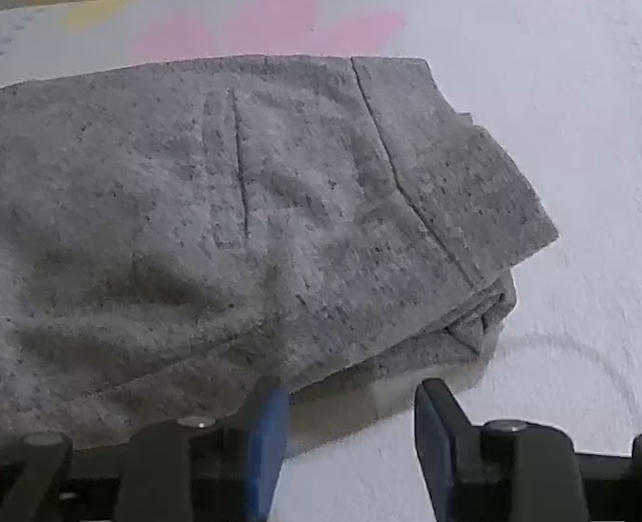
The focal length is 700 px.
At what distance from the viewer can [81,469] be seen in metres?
0.085

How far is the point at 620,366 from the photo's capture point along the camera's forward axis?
29.3 centimetres

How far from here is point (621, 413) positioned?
0.273 m

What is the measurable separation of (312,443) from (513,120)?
25.6 centimetres

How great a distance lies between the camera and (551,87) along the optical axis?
1.487 ft

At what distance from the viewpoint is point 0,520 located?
6.7 cm

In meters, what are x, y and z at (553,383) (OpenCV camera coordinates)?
(0.101, 0.054, 0.289)

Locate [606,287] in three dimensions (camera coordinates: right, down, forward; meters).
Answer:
(0.142, 0.014, 0.328)

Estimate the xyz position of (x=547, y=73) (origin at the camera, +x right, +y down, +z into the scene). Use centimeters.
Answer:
(16.0, -13.2, 46.3)

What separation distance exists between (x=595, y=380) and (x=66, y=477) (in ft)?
0.842

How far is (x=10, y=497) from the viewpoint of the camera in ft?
0.236

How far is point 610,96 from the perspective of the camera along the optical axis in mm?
441

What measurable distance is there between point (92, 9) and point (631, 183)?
0.475 meters

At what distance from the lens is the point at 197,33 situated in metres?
0.535

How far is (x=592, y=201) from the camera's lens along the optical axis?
14.66 inches
